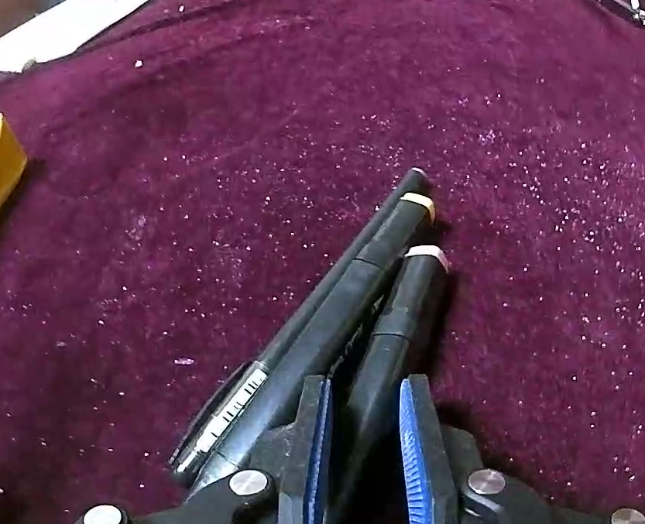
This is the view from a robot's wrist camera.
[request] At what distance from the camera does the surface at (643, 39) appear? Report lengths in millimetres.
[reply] 242 mm
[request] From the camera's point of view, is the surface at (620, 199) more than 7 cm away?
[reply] Yes
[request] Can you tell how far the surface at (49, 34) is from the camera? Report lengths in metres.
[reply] 0.502 m
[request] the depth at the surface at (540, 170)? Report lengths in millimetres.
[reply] 183 mm
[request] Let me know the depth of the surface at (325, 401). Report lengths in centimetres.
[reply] 10.8 cm
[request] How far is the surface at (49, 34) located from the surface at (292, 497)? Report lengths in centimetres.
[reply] 65.3 cm
